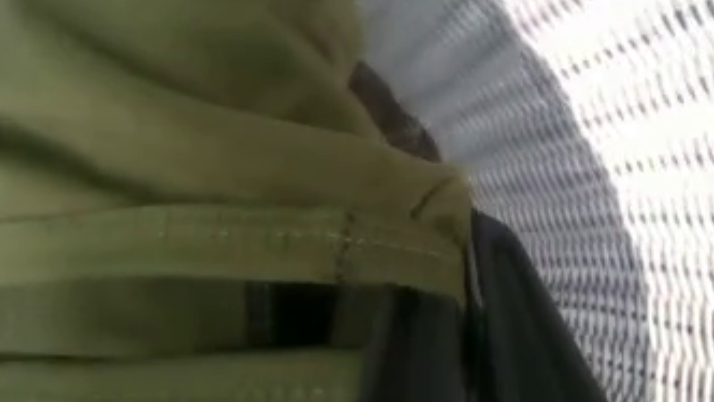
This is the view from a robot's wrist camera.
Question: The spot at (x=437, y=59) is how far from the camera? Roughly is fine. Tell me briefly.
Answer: The camera is 0.44 m from the spot at (x=437, y=59).

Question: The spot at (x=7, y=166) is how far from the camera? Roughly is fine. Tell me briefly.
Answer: The camera is 0.14 m from the spot at (x=7, y=166).

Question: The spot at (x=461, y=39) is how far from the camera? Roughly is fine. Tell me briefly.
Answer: The camera is 0.41 m from the spot at (x=461, y=39).

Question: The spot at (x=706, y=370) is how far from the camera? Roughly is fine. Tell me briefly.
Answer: The camera is 0.39 m from the spot at (x=706, y=370).

